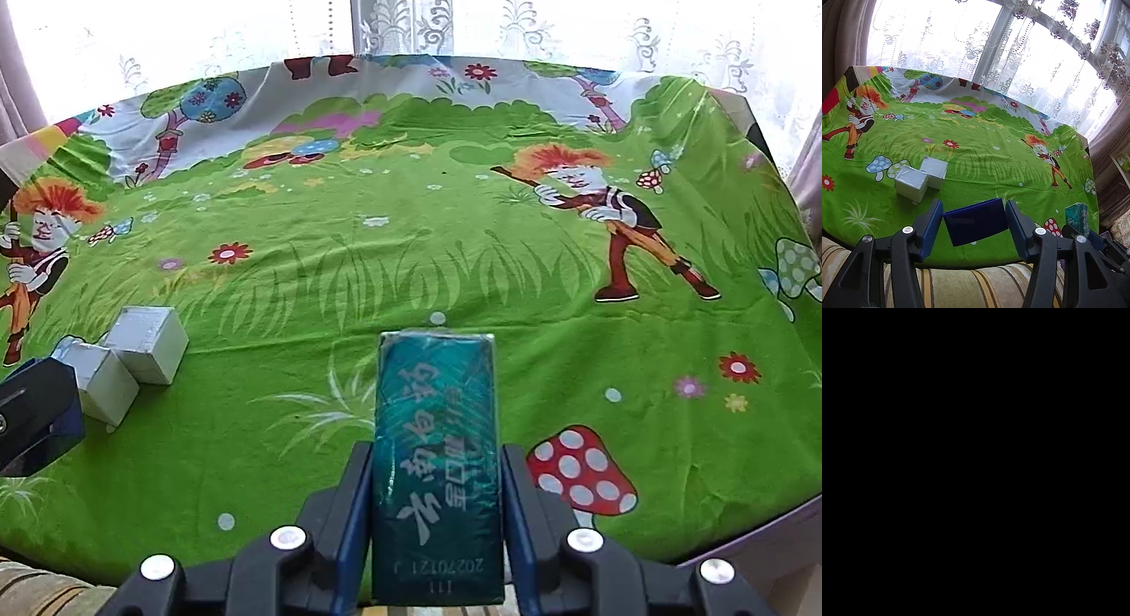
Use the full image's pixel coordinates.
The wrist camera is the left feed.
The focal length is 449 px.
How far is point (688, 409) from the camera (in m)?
0.241
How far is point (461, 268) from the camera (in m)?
0.324
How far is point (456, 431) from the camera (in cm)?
10.3
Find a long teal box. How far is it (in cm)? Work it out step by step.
Location: (436, 460)
Edge pixels: (372, 468), (500, 468)
Size in pixels = 500 − 372 = 128 px
Actual size ≈ 3.0 cm
Distance = focal length × actual size ÷ size in pixels = 449 × 3.0 ÷ 128 = 10.5 cm
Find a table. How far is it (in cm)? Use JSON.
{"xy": [404, 249], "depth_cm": 33.7}
